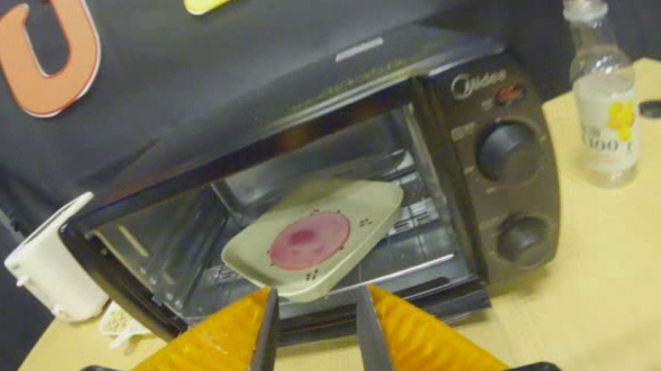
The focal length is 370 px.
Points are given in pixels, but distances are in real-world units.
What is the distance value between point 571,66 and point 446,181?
7.89 inches

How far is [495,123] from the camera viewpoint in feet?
0.58

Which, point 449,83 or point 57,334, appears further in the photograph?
point 57,334

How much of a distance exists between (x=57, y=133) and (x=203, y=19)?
0.36 metres

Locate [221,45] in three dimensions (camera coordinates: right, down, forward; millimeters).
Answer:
(-165, -240, 491)

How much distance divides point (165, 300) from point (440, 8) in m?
0.59

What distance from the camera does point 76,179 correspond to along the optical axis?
0.55 metres

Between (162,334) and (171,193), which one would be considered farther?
(162,334)

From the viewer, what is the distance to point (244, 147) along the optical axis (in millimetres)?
191

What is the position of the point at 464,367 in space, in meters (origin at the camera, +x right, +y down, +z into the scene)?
(0.037, 0.058, 0.084)

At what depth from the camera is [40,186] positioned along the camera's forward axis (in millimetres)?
550

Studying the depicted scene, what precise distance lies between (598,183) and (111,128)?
68.7cm

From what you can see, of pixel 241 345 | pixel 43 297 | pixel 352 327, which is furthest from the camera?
pixel 43 297

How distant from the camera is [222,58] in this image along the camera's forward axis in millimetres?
500

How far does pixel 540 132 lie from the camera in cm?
17.8

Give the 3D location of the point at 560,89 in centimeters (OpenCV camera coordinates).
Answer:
(45.5, -20.0, 57.9)

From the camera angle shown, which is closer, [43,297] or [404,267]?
[404,267]

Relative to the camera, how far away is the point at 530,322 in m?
0.22

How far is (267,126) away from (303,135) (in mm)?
34

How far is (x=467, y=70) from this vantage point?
16.3 cm

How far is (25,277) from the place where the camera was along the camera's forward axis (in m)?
0.42

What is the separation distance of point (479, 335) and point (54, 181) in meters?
0.72

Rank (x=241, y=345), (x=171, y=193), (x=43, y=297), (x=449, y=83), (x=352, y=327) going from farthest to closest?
(x=43, y=297) → (x=352, y=327) → (x=171, y=193) → (x=449, y=83) → (x=241, y=345)
